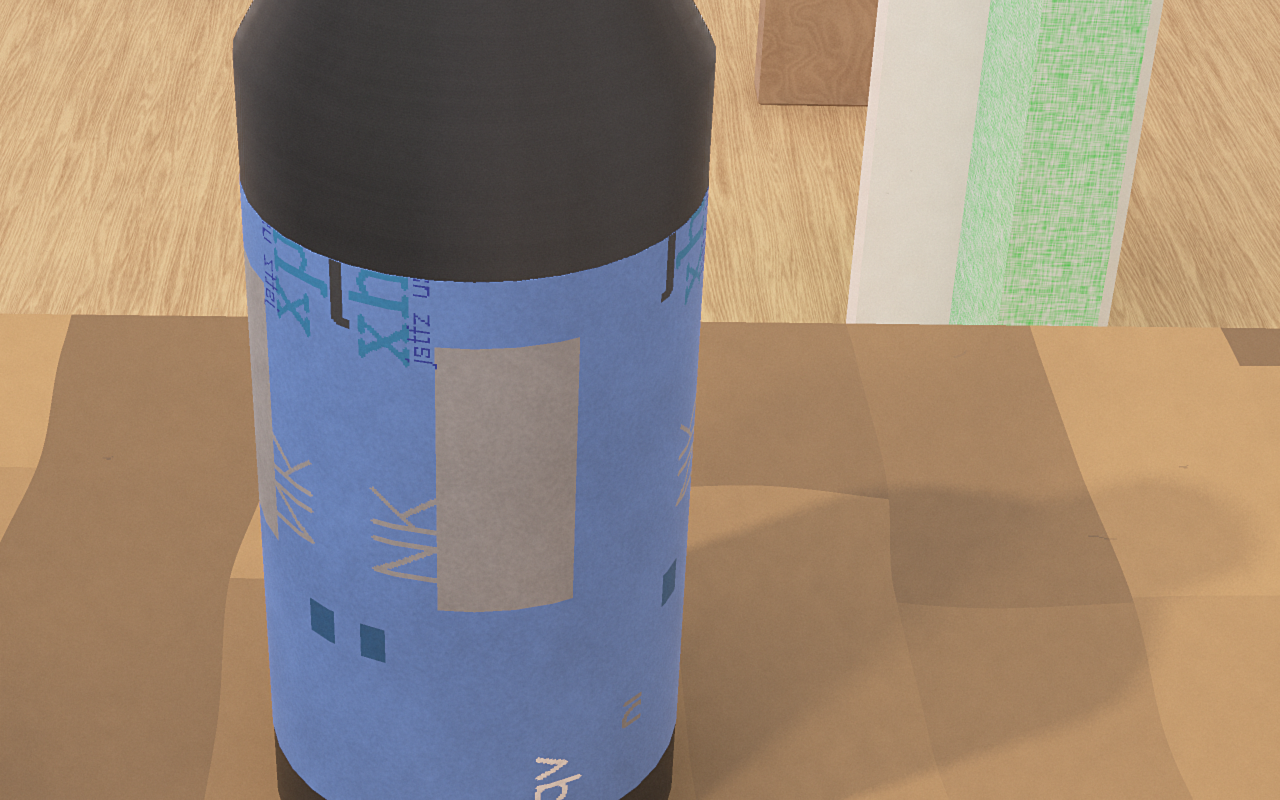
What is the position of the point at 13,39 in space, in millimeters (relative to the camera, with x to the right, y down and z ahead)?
(-716, -412, 2648)

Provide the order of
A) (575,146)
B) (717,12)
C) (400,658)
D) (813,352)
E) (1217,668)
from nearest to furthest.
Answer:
(575,146), (400,658), (1217,668), (813,352), (717,12)

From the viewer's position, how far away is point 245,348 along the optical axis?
1.695 feet

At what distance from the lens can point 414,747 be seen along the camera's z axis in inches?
14.09

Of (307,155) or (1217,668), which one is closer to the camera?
(307,155)

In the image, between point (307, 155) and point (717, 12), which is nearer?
point (307, 155)

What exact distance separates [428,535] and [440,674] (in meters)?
0.03

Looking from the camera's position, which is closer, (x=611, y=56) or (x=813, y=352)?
(x=611, y=56)

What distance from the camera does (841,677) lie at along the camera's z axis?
0.43 meters

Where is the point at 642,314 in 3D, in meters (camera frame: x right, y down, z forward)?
(0.000, -0.012, 0.327)

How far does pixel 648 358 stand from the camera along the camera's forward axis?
0.33m

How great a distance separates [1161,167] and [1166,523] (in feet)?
6.83

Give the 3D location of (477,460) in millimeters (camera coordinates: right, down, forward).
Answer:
(-23, 9, 328)

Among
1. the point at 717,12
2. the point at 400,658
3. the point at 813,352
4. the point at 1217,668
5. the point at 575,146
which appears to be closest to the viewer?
the point at 575,146

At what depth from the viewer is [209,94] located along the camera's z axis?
254.8 centimetres

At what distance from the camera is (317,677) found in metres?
0.36

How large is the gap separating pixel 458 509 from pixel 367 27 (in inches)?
2.82

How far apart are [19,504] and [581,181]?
201mm

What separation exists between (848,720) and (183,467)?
151mm

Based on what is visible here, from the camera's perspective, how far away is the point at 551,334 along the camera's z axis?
1.047ft

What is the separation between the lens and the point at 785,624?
0.44 meters

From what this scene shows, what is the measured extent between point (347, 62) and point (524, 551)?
78 mm

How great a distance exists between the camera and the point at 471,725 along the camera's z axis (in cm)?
35.4
